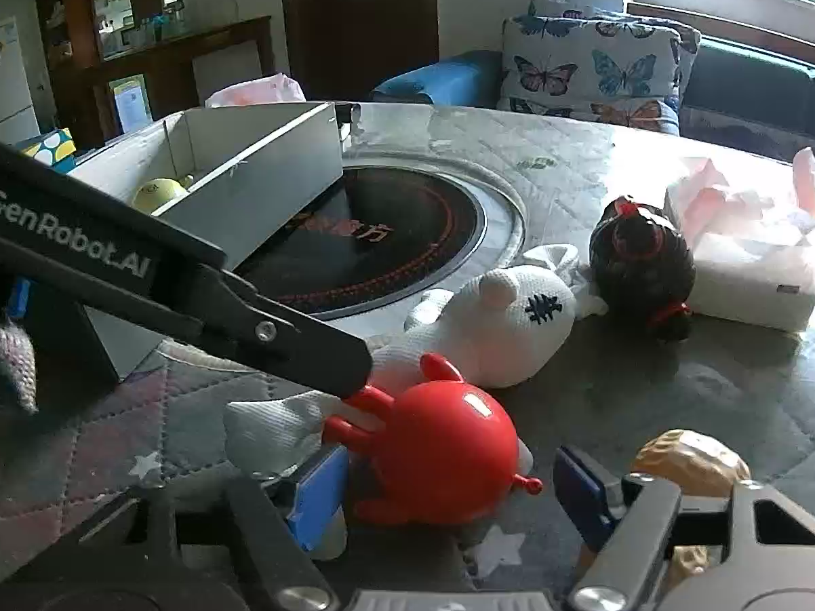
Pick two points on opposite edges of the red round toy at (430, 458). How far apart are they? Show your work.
True size ~ 4.9 cm
Edges: (400, 390), (460, 525)
Size in pixels = sqrt((460 - 400)**2 + (525 - 390)**2) = 148 px
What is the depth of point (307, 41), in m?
2.250
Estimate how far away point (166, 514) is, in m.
0.072
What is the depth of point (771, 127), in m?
1.410
